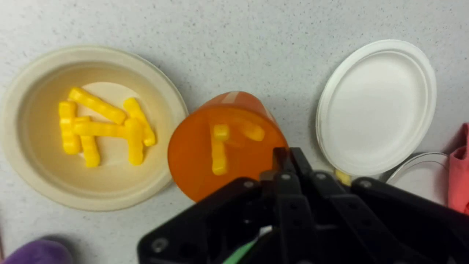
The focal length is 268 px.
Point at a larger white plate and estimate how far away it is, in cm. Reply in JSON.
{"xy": [379, 106], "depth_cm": 37.0}
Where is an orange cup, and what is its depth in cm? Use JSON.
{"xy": [190, 157], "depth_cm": 17.8}
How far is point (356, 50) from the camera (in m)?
0.33
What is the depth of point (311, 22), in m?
0.31
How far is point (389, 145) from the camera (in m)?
0.40
